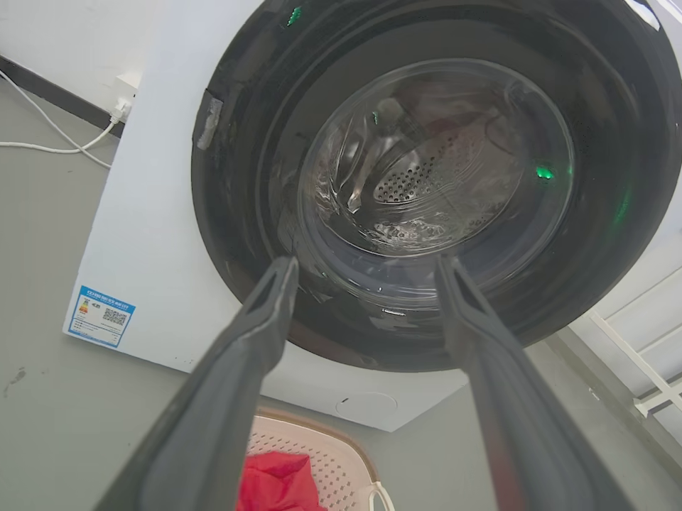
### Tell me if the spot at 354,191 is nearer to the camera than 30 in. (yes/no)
Yes

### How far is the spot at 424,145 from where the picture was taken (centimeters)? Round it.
39 cm

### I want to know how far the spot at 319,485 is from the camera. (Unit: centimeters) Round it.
56 cm

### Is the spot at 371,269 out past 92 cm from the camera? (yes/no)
No

